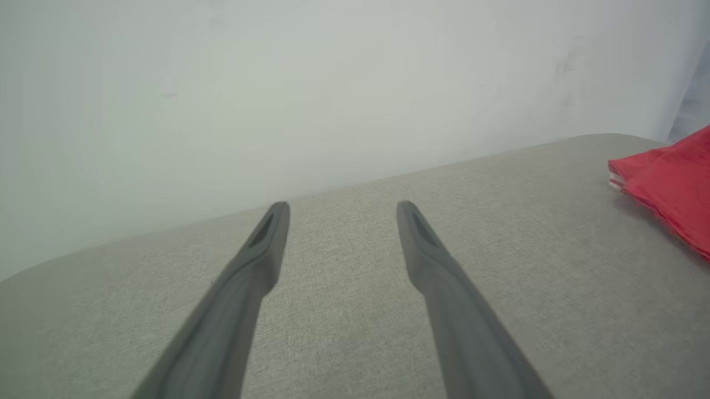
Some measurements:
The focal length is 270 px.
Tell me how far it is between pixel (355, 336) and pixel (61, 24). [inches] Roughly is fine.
Around 23 inches.

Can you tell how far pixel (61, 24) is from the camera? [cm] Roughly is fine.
Looks like 36 centimetres.

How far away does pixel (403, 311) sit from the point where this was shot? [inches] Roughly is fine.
It's about 8 inches away.

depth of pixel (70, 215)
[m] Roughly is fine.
Close to 0.47 metres.

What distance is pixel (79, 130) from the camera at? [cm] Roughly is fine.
Roughly 43 centimetres from the viewpoint.

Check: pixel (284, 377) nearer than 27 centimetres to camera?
yes

